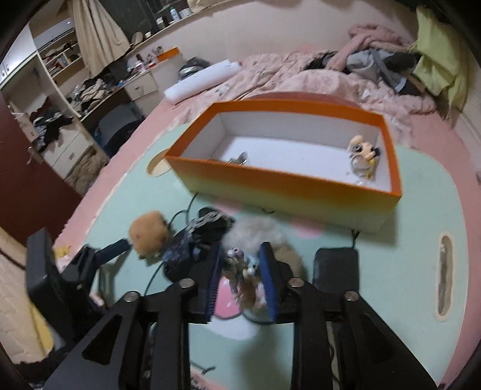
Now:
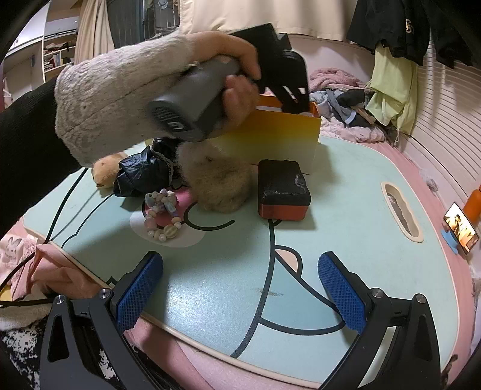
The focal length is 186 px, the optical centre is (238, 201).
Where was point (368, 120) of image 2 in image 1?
[419, 88]
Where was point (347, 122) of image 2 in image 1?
[398, 89]
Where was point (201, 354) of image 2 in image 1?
out of view
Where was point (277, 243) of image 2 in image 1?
hidden
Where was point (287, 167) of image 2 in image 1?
[350, 264]
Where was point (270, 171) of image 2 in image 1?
[330, 275]
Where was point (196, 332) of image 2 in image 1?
out of view
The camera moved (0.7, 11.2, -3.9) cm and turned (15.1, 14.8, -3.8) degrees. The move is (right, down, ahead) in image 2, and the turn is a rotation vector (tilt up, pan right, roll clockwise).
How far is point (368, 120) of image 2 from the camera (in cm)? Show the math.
Match in image 1: (419, 88)
Lens distortion: too large to triangulate
Depth ≈ 71.3 cm
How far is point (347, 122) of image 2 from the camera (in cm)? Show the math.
Match in image 1: (398, 89)
Lens distortion: too large to triangulate
Depth ≈ 73.9 cm
